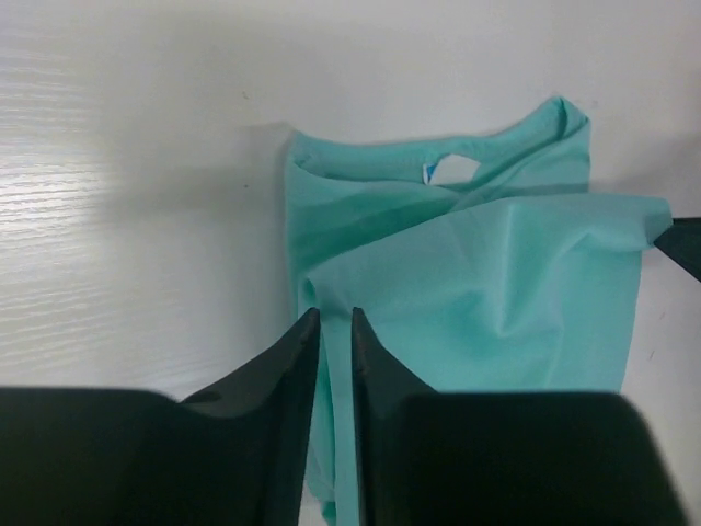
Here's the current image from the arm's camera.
**Question:** If I'm looking through this camera, how far away is the spot at pixel (26, 353)? [inches] Digits only.
**Answer:** 6.6

**Question:** What's the z-distance of the spot at pixel (9, 105) from the camera? [inches] Digits only.
**Answer:** 5.8

**Question:** Is the spot at pixel (673, 195) more than 8 inches from where the picture was taken? Return a boolean.
**Answer:** true

**Question:** Distance from camera: which is greater, the spot at pixel (589, 125) or the spot at pixel (487, 206)?
**Answer:** spot at pixel (589, 125)

**Question:** Determine the distance from the spot at pixel (510, 260) to the spot at pixel (487, 206). [inches] Digits only.
**Answer:** 1.2

